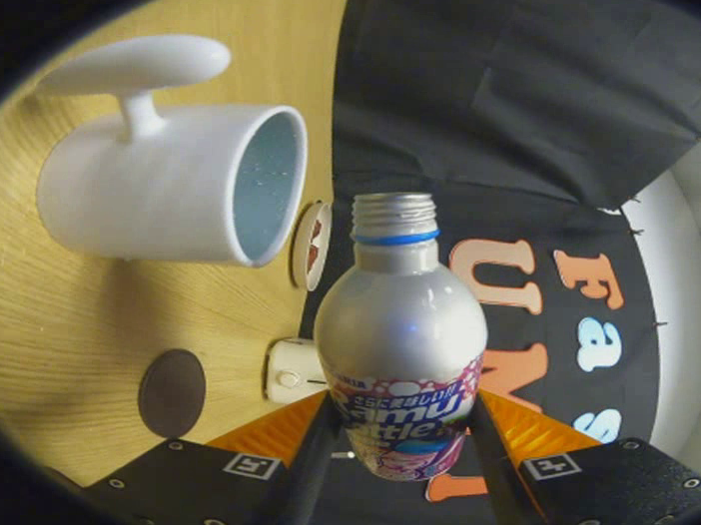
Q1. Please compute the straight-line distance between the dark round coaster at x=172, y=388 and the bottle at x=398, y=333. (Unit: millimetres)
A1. Estimated: 216 millimetres.

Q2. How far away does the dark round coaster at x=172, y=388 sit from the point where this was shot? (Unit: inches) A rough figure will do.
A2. Somewhere near 8 inches.

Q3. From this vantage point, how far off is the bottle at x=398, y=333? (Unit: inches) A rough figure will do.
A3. Somewhere near 4 inches.

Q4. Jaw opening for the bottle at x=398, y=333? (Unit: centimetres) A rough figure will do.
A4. 6 centimetres

